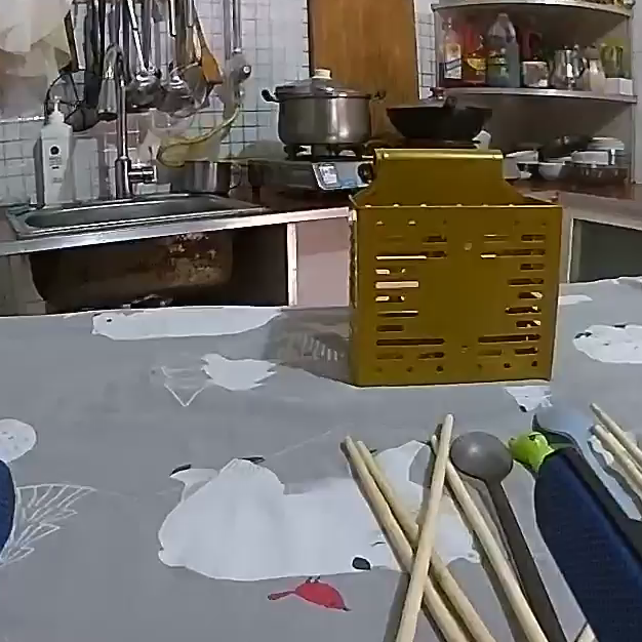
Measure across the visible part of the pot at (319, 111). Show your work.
Physical size ~ 23.0 cm
Opposite edges: (279, 107), (369, 107)
Size in pixels = 369 - 279 = 90 px
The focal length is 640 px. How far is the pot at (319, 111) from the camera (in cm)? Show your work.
Distance from the camera = focal length * physical size / size in pixels = 640 * 23.0 / 90 = 163.6 cm
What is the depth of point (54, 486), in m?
0.316
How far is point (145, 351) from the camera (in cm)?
51.6
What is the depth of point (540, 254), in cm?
42.3
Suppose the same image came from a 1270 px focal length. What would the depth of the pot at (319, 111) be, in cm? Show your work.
Distance from the camera = focal length * physical size / size in pixels = 1270 * 23.0 / 90 = 324.6 cm
